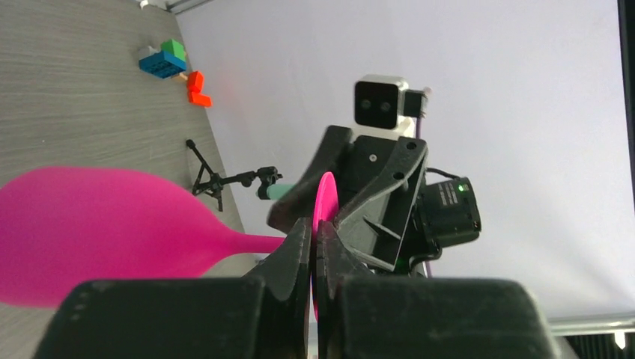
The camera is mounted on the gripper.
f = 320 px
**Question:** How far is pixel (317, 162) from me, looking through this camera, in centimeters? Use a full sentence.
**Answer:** Pixel (317, 162) lies at roughly 25.0 cm from the camera.

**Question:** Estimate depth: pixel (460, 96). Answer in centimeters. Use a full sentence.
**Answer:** The range from the camera to pixel (460, 96) is 73.5 cm.

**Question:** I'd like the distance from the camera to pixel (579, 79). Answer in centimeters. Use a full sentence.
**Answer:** The camera is separated from pixel (579, 79) by 67.7 cm.

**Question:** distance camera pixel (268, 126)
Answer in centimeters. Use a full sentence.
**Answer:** From the lens, pixel (268, 126) is about 85.0 cm away.

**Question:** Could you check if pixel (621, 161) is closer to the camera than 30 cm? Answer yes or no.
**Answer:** No

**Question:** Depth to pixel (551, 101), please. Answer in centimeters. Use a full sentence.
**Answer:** By my estimate, pixel (551, 101) is 69.9 cm from the camera.

